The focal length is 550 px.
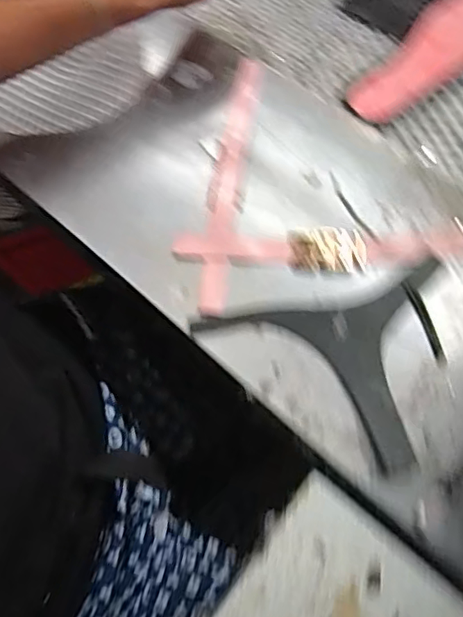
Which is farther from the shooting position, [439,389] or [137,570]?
[137,570]

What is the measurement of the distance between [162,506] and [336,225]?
294mm

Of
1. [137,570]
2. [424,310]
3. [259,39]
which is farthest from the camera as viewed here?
[259,39]

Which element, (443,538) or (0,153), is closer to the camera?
(443,538)

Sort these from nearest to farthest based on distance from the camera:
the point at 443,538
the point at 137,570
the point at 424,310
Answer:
1. the point at 443,538
2. the point at 424,310
3. the point at 137,570

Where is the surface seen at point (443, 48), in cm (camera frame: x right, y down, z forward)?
(21.9, -26.7, 52.7)

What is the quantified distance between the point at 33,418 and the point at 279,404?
17.5 cm

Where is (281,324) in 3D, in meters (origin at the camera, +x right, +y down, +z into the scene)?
(0.040, 0.011, 0.442)

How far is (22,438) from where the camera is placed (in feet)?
1.260

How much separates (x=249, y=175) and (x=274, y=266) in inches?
3.56

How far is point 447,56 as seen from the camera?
52.4 centimetres

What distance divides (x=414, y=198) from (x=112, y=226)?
0.264m

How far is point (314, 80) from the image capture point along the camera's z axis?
0.529 metres

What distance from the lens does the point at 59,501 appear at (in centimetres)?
45.0

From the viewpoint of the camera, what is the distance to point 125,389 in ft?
1.779

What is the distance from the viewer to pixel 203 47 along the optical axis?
1.707 ft

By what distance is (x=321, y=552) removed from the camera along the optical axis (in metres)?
0.403

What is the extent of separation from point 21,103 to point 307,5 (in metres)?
0.324

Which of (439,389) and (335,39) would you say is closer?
(439,389)

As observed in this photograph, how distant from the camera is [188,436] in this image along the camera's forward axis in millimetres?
556

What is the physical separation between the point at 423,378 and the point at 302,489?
12.1 cm

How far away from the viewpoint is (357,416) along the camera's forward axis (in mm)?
420

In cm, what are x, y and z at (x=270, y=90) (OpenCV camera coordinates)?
(3.7, -20.9, 50.0)
